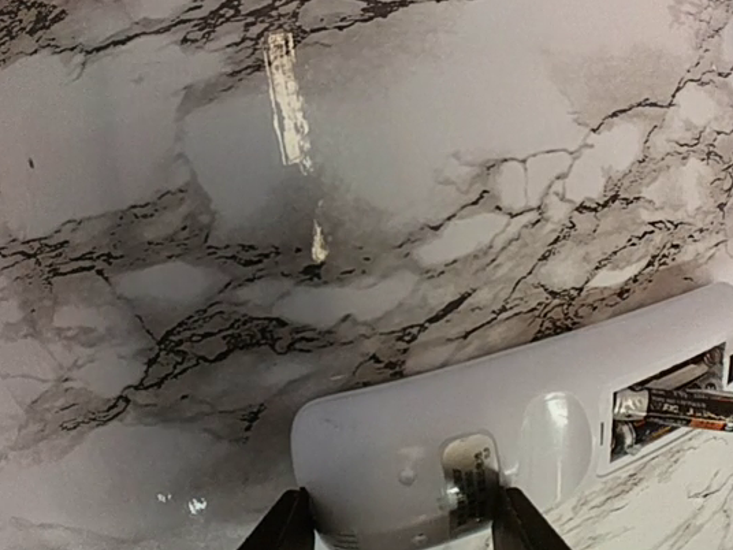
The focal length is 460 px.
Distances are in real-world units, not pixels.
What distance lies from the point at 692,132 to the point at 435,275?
0.098 m

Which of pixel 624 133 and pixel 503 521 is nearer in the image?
pixel 503 521

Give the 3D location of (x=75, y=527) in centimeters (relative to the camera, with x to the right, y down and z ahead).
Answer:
(-7.9, 6.6, 9.4)

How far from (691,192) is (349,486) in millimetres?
129

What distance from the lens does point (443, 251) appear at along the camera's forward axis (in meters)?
0.104

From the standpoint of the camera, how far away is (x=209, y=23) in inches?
3.41

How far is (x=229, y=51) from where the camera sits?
88 millimetres

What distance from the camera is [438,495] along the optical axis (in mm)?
87

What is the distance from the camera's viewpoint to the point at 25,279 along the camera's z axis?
0.086 m

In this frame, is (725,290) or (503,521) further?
(725,290)

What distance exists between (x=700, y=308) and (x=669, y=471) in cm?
7.0

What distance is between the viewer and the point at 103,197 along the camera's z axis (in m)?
0.087

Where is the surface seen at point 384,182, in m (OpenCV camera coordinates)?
(0.004, -0.020, 0.099)

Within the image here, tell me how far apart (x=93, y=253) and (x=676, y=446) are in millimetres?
186

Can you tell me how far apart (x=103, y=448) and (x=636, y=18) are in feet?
0.610

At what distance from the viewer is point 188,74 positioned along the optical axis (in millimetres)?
87

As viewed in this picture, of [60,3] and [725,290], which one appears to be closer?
[60,3]

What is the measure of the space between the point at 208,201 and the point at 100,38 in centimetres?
4.6

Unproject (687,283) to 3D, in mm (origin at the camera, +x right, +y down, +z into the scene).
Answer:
(101, 3, 122)

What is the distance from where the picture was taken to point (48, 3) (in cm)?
7.7

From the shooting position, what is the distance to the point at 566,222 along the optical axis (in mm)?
109
